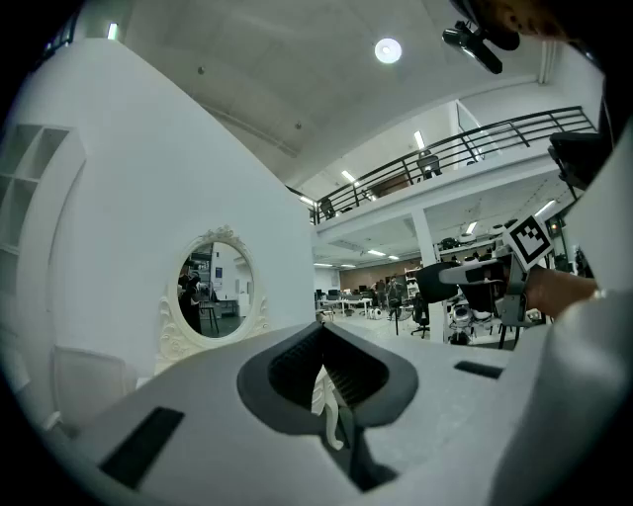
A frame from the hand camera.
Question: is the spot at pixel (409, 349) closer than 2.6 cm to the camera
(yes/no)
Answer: No.

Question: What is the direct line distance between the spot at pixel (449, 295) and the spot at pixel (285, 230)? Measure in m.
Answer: 1.199 m.

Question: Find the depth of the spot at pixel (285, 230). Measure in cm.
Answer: 126.4 cm.

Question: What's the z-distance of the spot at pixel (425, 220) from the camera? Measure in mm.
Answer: 2213 mm.

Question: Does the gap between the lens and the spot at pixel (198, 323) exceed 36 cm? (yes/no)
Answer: Yes.

